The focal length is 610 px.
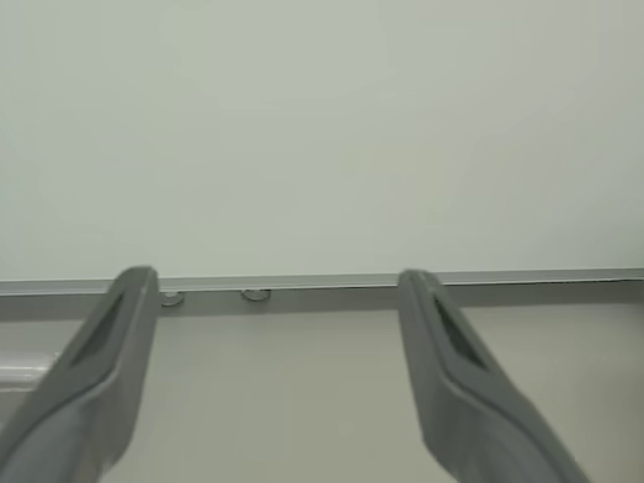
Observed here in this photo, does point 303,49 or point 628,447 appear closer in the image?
point 303,49

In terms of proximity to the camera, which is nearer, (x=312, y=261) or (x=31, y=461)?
(x=31, y=461)

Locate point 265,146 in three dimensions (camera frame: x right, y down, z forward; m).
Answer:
(-0.053, -0.091, 0.574)

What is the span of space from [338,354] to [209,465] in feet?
0.678

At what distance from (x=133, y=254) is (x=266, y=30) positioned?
0.875ft

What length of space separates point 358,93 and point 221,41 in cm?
13.6

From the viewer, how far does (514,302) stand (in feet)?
2.710

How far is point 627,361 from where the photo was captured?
76.4cm

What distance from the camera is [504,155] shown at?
2.109 ft

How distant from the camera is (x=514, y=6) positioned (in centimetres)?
54.6

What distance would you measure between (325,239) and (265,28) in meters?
0.238

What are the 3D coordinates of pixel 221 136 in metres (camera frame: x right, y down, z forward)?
(-0.093, -0.098, 0.557)

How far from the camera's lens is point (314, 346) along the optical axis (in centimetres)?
71.0

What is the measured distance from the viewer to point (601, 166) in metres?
0.680

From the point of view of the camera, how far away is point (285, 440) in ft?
1.971

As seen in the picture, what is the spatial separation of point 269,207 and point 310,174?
55 millimetres

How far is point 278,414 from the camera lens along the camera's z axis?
62.4cm

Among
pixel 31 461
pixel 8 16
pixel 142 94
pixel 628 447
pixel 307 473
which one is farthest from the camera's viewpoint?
pixel 628 447

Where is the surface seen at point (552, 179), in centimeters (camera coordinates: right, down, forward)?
(24.7, -6.7, 67.5)

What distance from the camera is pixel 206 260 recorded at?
64.3cm

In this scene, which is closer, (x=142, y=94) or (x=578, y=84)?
(x=142, y=94)

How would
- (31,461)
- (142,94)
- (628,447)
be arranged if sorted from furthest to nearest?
(628,447) > (142,94) > (31,461)

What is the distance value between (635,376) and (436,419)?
76.6 centimetres
